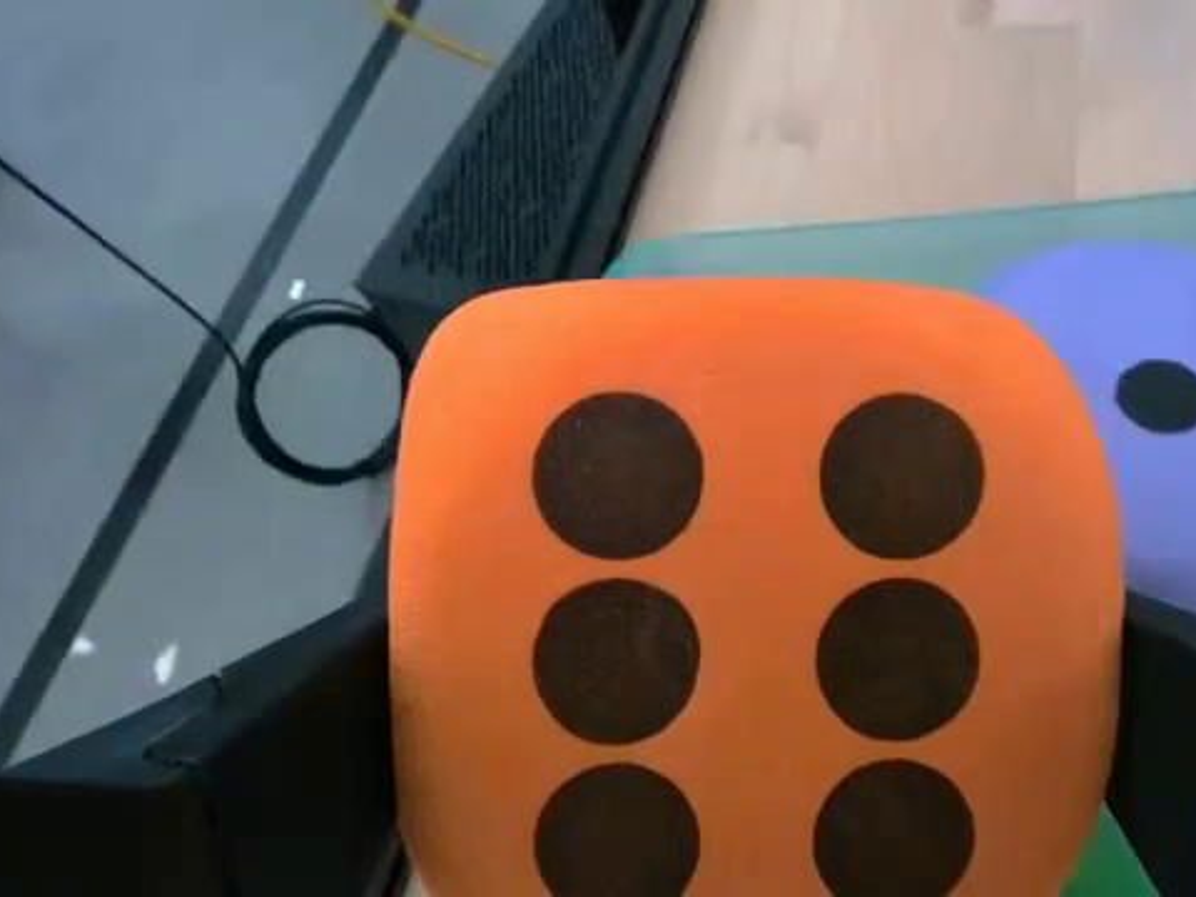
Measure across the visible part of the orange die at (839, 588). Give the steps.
Real span: about 7.1 cm
Endpoints: (392, 588), (1122, 588)
Span in the image = 1122 - 392 = 730 px
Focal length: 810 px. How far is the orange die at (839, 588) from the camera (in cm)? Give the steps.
Distance from the camera = focal length * real span / span in the image = 810 * 7.1 / 730 = 7.9 cm
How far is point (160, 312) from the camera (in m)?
1.538
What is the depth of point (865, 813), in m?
0.077
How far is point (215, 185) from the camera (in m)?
1.662
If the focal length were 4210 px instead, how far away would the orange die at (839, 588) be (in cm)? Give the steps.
Distance from the camera = focal length * real span / span in the image = 4210 * 7.1 / 730 = 40.9 cm
